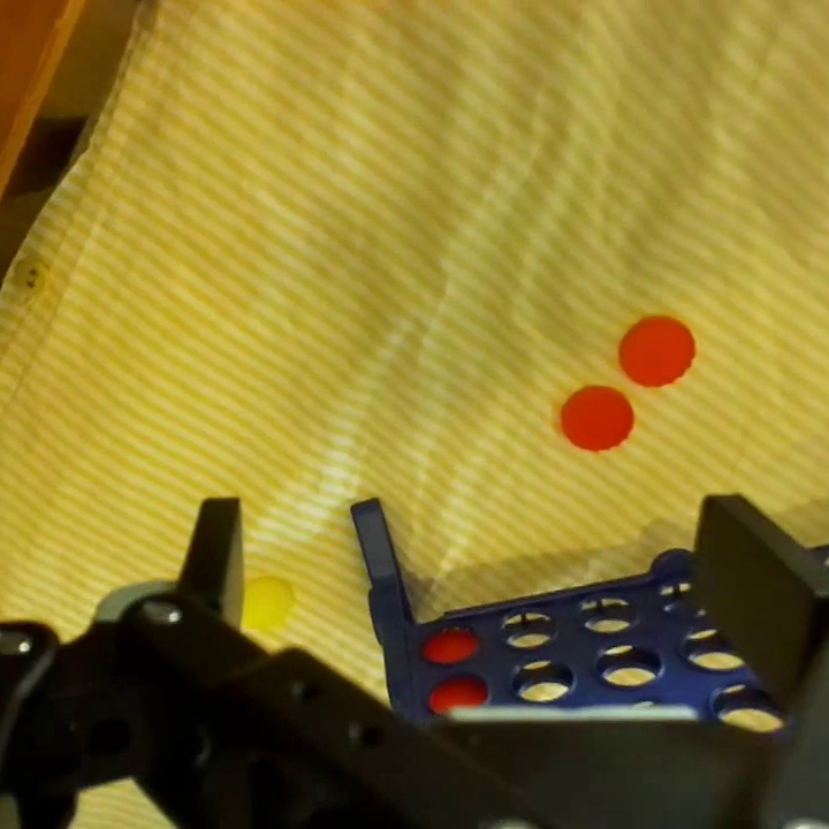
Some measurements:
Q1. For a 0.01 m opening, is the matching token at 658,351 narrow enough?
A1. Nope.

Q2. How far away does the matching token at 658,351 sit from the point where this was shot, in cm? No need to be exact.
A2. 37

